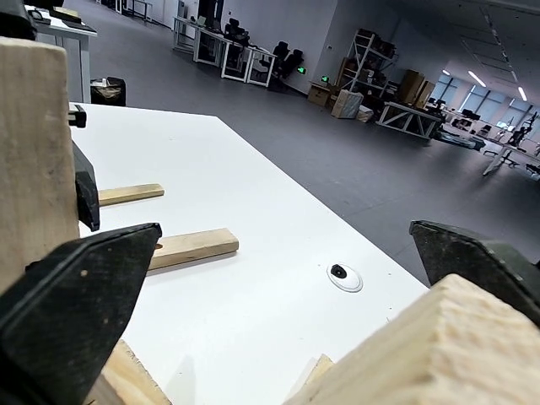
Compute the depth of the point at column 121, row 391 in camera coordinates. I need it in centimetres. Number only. 17.9
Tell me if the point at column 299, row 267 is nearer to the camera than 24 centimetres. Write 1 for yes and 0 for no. 0
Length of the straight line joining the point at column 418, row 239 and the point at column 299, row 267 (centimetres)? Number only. 28.1
